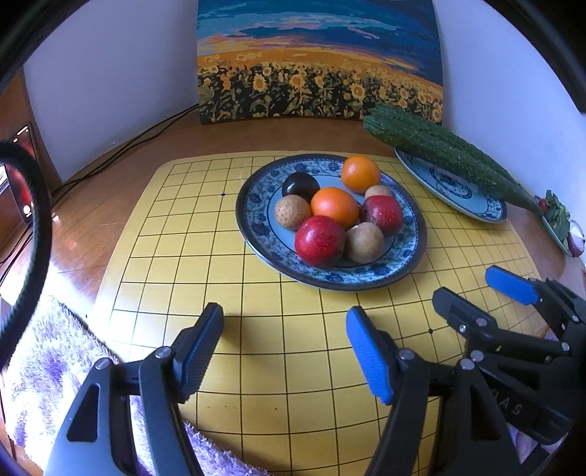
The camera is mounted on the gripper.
Query: Would you say the spot at column 202, row 229 or the spot at column 373, row 338 is farther from the camera?
Result: The spot at column 202, row 229
Query: Could you tell me how far apart the spot at column 231, row 104 and the spot at column 395, row 314 really are? Roughly is fine.
Result: 37 cm
Query: Which is nearer to the camera, would you say: the spot at column 231, row 104 or the spot at column 395, row 314?
Result: The spot at column 395, row 314
Query: How far back is the spot at column 200, row 140 relative to the spot at column 118, row 342, as seen by the camera? Roughly is fine.
Result: 17 cm
Query: Find the depth of the spot at column 161, row 363. Roughly is fine.
Result: 6 cm
